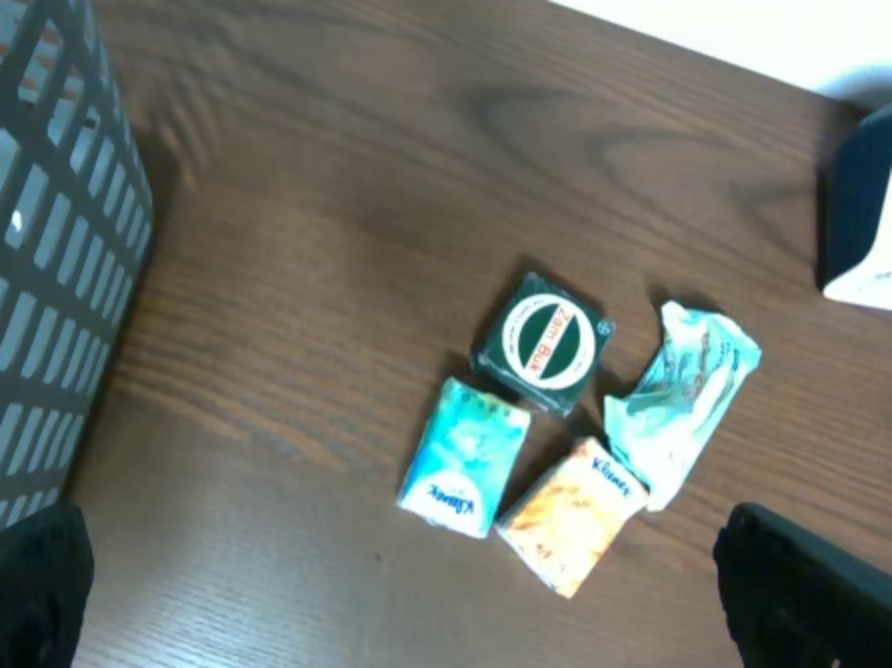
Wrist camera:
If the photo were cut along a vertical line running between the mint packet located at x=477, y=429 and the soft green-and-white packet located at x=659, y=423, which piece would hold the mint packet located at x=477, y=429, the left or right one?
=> left
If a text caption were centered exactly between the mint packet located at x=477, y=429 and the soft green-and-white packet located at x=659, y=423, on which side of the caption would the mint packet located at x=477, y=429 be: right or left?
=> left
